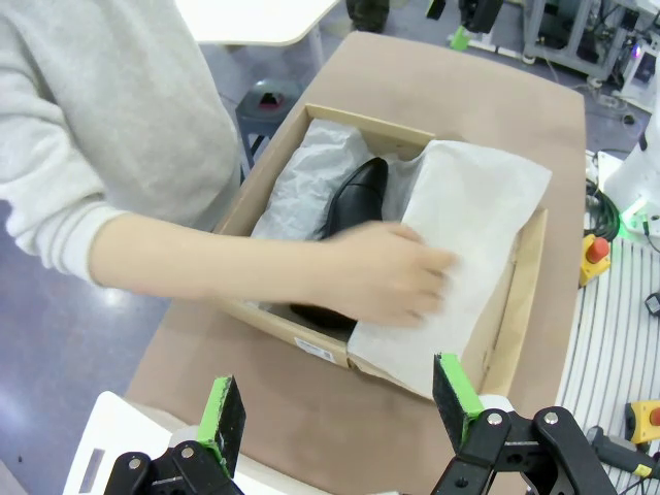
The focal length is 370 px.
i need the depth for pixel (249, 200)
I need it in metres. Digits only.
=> 0.481
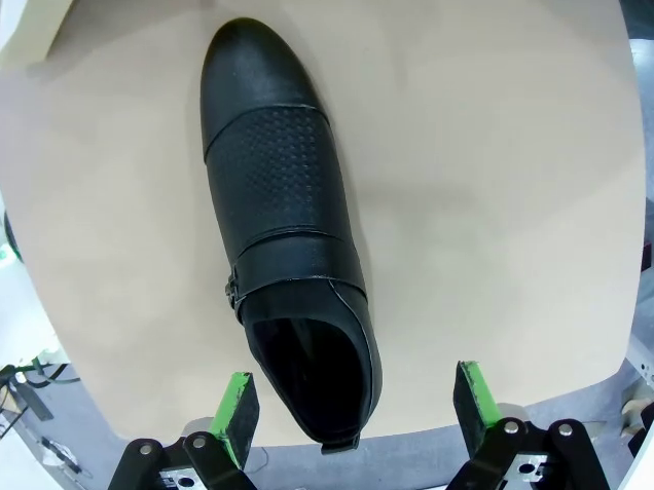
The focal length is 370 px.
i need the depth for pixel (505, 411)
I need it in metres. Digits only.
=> 0.094
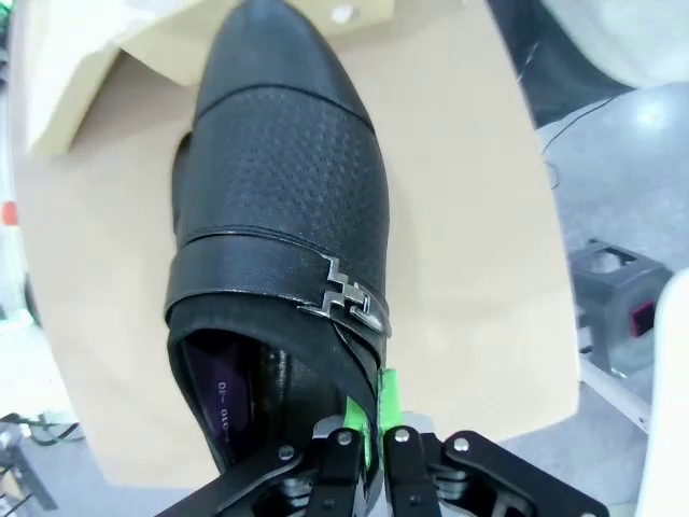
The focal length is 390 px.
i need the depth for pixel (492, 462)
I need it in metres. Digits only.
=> 0.082
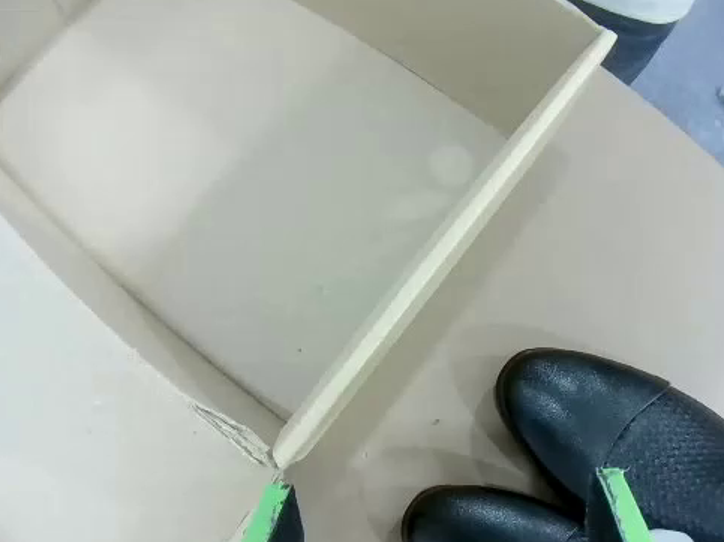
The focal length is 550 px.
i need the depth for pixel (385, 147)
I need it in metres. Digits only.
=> 0.284
